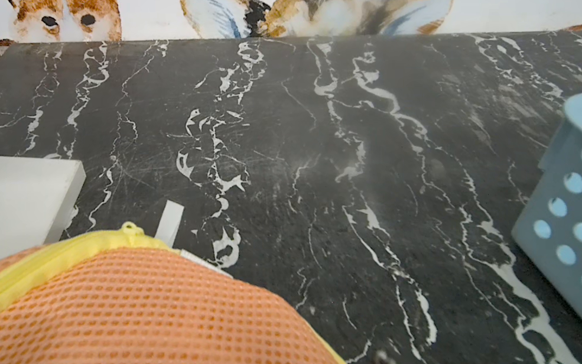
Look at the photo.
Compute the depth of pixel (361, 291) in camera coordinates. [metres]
0.232 m.
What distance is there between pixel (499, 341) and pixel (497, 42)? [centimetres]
32.3 cm.
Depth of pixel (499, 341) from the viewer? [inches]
8.8 in.
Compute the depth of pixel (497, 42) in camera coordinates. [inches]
17.9 in.
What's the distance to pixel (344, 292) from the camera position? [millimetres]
229 mm.
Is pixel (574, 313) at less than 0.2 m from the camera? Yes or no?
No.
